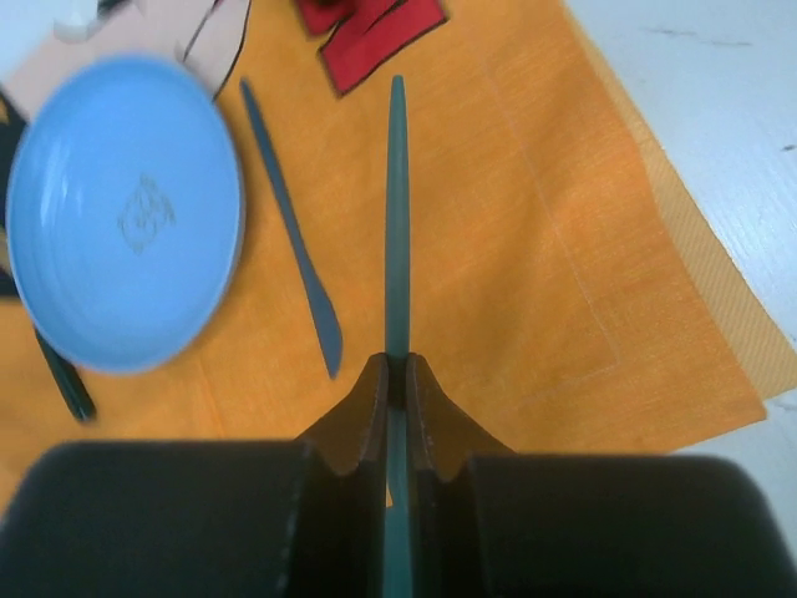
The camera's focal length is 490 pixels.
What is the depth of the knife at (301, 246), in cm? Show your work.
Actual size ~ 17.5 cm
Opposite edges: (253, 91), (339, 367)
Size in pixels = sqrt((339 - 253)**2 + (367 - 91)**2) = 289 px
Depth = focal length * actual size / size in pixels = 490 * 17.5 / 289 = 29.7 cm
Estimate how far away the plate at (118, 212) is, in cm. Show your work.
Actual size ~ 19.8 cm
Opposite edges: (125, 55), (125, 371)
Size in pixels = 371 - 55 = 316 px
Depth = focal length * actual size / size in pixels = 490 * 19.8 / 316 = 30.7 cm
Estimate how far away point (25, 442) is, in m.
0.366
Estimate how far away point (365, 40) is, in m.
0.268
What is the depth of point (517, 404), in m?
0.243
